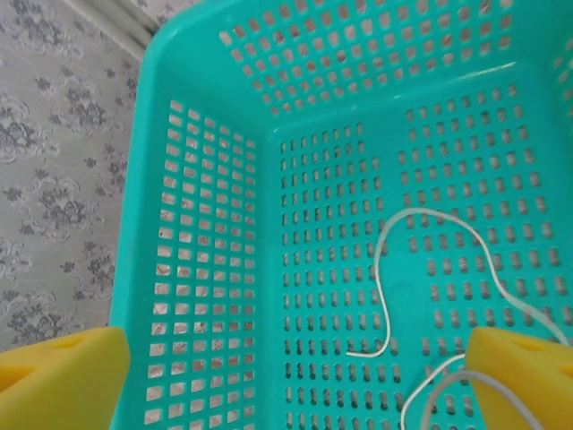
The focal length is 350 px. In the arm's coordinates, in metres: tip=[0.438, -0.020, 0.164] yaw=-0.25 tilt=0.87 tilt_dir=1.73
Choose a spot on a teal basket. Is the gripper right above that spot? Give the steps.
Teal basket: at (297, 121)
Going straight down, the gripper lands at: (394, 340)
Error right in the picture ≈ -0.057 m
Error up in the picture ≈ 0.164 m
Picture right, in the arm's axes = (cos(yaw), sin(yaw)) = (cos(-0.25), sin(-0.25)) = (0.969, -0.247)
Picture up, in the arm's axes = (-sin(yaw), cos(yaw)) = (0.247, 0.969)
Move = error right * picture right + error up * picture up = -0.057 * (0.969, -0.247) + 0.164 * (0.247, 0.969) = (-0.015, 0.173) m
Target = tip + move = (0.438, -0.020) + (-0.015, 0.173) = (0.423, 0.153) m
Distance to move = sqrt((-0.015)^2 + 0.173^2) = 0.174 m
Lined up (within 0.02 m)? 0.174 >= 0.02, so no
